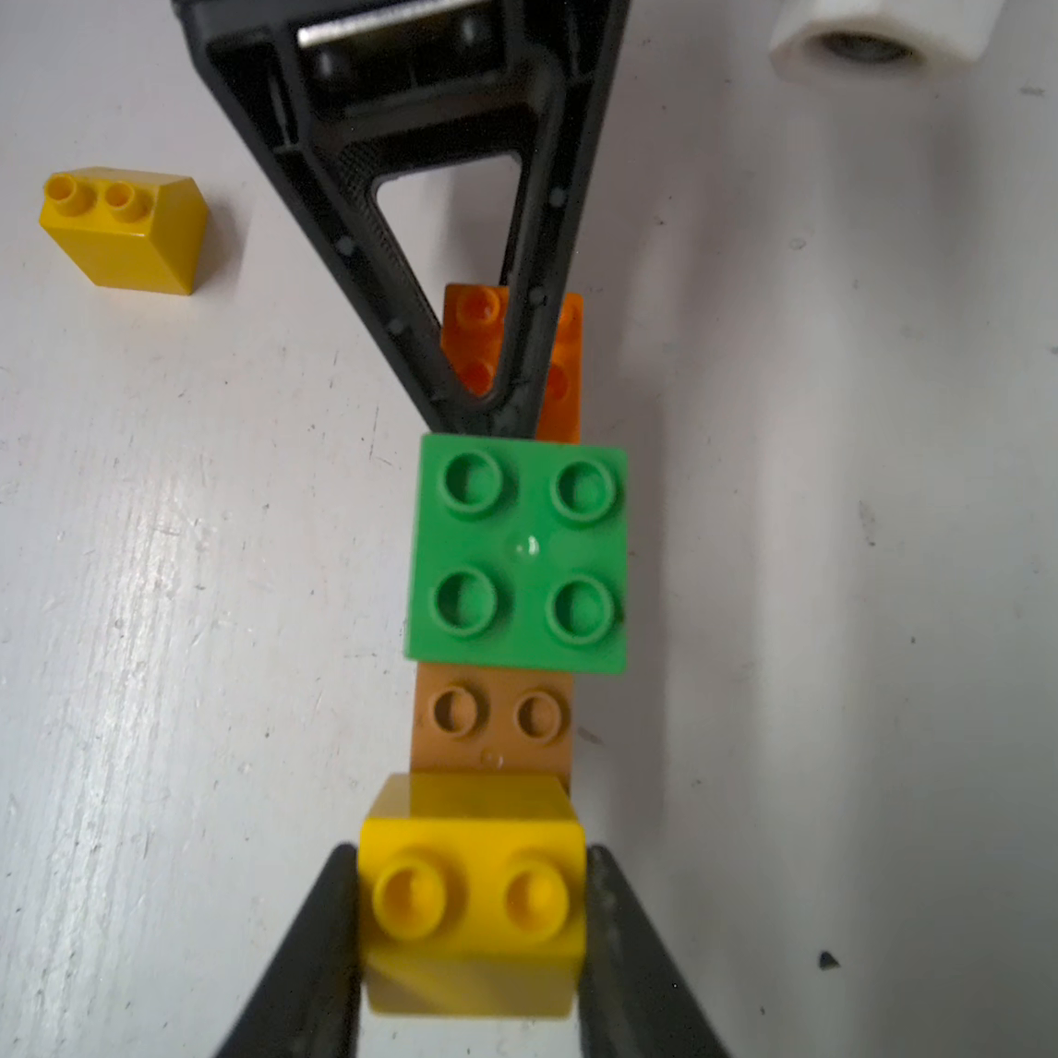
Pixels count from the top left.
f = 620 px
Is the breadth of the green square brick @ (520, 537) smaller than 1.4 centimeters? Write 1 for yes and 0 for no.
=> 0
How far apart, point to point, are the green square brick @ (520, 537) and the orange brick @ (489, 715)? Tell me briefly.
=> Somewhere around 3.2 centimeters.
